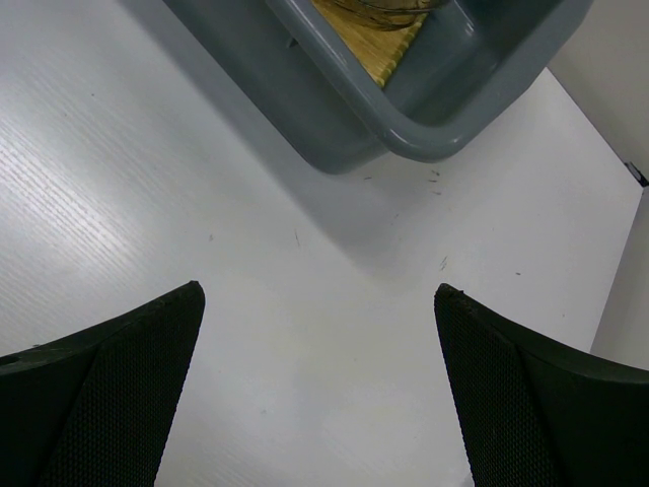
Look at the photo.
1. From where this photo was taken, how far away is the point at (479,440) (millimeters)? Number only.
104
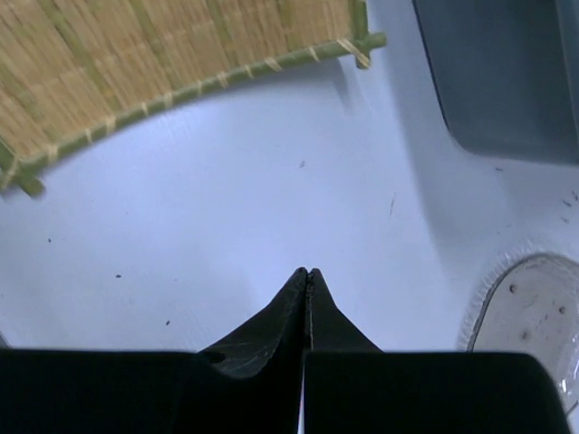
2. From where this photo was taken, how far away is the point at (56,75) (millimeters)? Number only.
235
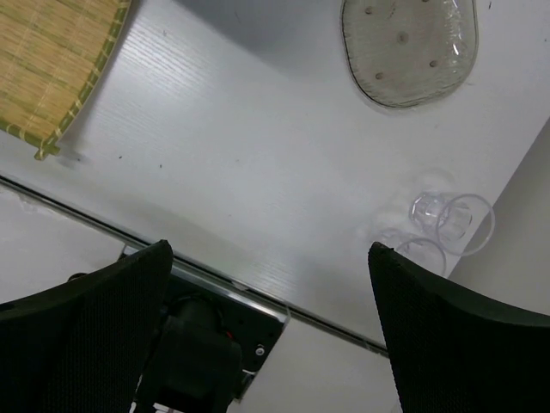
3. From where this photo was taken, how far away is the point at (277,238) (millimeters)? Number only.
380
